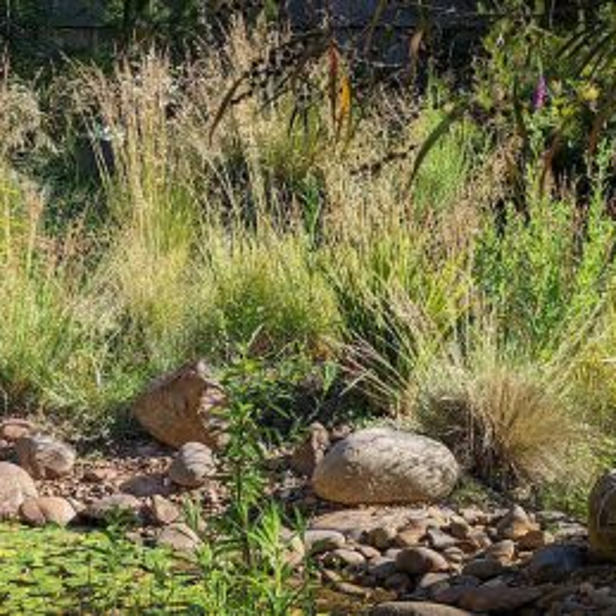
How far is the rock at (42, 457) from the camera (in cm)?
500.4
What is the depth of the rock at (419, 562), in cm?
405.5
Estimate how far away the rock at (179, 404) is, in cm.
514.5
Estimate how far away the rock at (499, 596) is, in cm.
370.3
